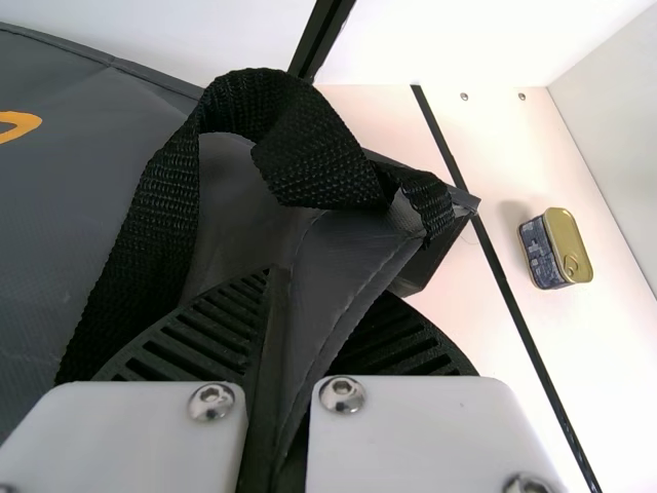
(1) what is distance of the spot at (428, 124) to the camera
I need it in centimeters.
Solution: 54.1 centimeters
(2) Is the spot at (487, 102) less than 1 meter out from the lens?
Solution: yes
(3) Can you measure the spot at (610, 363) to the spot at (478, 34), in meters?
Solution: 0.458 meters
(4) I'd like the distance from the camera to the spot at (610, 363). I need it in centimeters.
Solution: 52.3 centimeters
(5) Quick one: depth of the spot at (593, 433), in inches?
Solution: 18.4 inches
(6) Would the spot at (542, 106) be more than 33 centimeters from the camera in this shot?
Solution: yes
